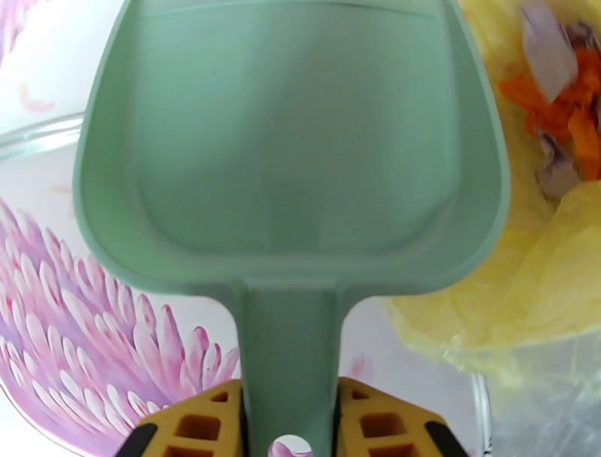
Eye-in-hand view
Checking: how far is the green dustpan at (293,142) from my camera right now? 10.9 cm
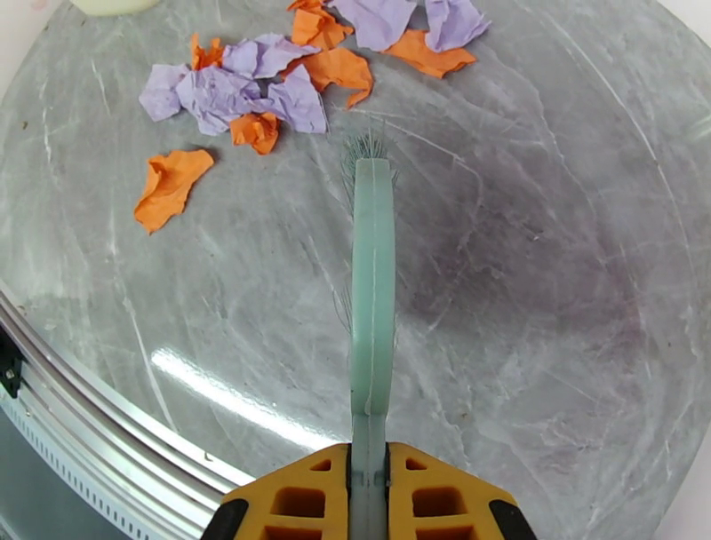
Checking: how far is the pale green brush at (372,266) from my camera right now? 8.1 cm
